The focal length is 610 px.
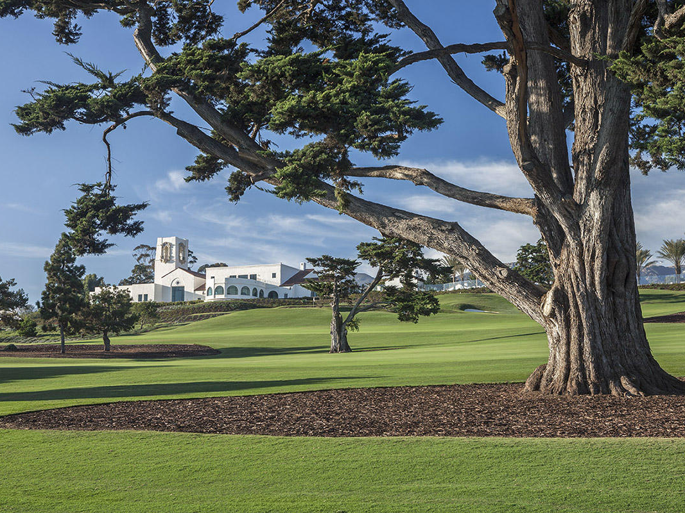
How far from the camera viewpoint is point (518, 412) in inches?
351

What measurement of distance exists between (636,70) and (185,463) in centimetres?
873

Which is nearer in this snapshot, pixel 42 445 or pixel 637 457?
pixel 637 457

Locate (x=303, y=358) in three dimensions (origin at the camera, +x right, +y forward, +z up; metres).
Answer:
(-1.60, 25.00, -4.21)

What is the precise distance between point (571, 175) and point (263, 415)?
23.5ft

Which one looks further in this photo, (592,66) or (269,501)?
(592,66)

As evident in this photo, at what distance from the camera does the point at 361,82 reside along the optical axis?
32.7ft

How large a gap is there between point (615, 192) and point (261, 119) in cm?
688

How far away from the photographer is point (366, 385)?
43.1ft

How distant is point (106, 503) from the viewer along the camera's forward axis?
15.4 feet

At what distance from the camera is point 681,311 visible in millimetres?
50579

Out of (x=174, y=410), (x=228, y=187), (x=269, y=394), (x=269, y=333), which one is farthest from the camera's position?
(x=269, y=333)

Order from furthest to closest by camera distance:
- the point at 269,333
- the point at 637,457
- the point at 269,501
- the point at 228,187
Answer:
the point at 269,333, the point at 228,187, the point at 637,457, the point at 269,501

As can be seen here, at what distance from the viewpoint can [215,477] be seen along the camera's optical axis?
17.7 ft

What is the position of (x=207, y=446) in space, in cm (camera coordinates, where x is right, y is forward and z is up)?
(-150, 681, -212)

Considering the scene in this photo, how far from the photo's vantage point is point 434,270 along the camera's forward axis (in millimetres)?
32574

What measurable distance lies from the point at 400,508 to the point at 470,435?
320cm

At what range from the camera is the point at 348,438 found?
7.12 metres

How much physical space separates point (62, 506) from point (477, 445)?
4.02 meters

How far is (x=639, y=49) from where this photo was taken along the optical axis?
1138 cm

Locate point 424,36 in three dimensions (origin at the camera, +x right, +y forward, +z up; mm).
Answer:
(1697, 12571, 4583)

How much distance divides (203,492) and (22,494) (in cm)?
150

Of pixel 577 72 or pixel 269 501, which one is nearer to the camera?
pixel 269 501
